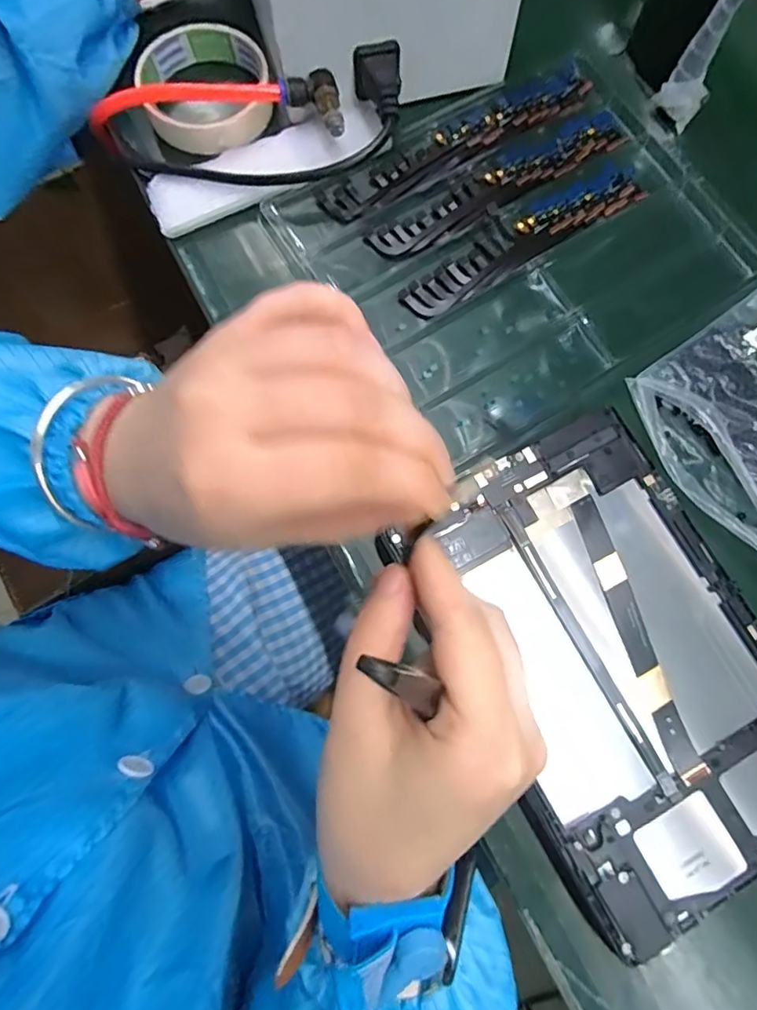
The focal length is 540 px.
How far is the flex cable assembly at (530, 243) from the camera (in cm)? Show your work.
Opposite edges: (402, 307), (631, 175)
Actual span: about 17.1 cm
Span in the image = sqrt((631 - 402)^2 + (307 - 175)^2) = 264 px
Depth = focal length * actual span / span in the image = 540 * 17.1 / 264 = 35.0 cm
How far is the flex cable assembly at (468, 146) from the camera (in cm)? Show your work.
Opposite edges: (322, 210), (583, 77)
Actual span: about 19.8 cm
Span in the image = sqrt((583 - 322)^2 + (210 - 77)^2) = 293 px
Depth = focal length * actual span / span in the image = 540 * 19.8 / 293 = 36.5 cm
